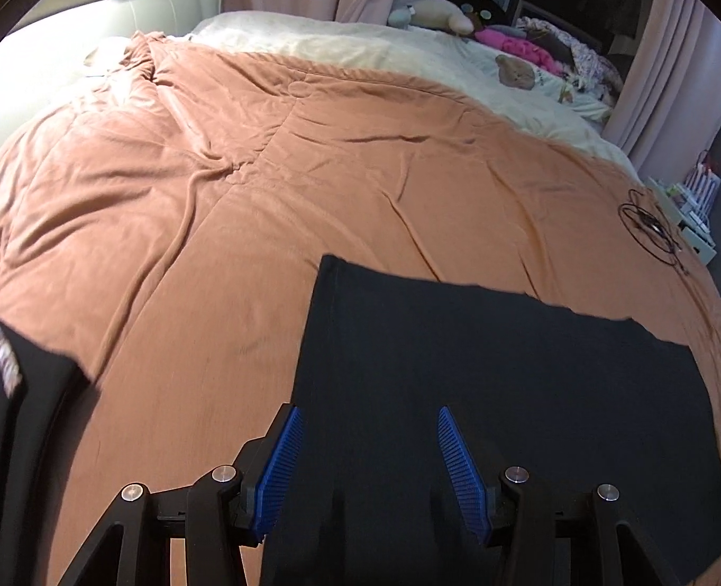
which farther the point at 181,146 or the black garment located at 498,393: point at 181,146
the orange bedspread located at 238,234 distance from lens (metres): 0.34
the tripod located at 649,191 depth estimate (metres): No tripod in this image.
